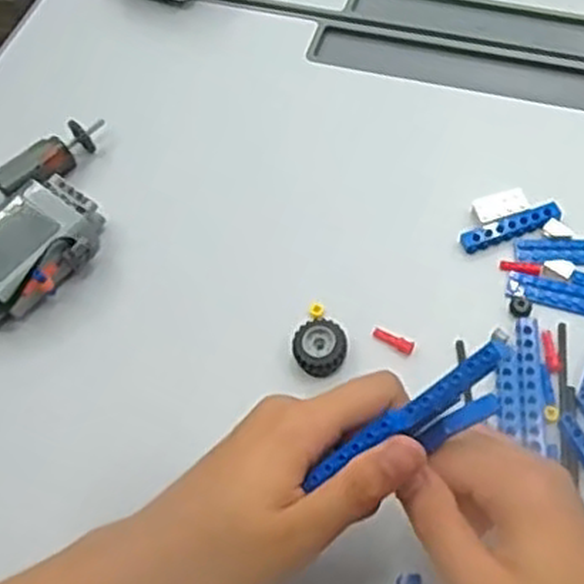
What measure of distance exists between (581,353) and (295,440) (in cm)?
18.8

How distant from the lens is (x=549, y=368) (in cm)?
43.6

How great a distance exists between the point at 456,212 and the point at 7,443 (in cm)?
31.4

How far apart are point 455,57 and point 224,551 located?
0.378 metres

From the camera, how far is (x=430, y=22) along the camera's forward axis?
57.3 cm

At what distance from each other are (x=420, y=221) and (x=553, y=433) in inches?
5.93

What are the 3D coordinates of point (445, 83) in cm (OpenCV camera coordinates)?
(10.9, -14.8, 55.0)

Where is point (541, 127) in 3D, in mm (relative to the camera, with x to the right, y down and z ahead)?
(166, -108, 510)

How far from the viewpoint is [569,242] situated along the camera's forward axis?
471 mm

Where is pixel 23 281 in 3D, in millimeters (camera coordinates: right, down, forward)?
(-149, -9, 476)

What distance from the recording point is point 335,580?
0.399 m

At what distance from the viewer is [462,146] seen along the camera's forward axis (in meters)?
0.510

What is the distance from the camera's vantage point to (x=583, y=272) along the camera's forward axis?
1.509 ft

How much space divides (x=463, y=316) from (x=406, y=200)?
0.093m

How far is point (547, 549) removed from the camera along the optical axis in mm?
323

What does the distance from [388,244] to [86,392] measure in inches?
8.69

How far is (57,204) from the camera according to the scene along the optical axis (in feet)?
1.587

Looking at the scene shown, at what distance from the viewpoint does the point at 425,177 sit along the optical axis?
20.21 inches
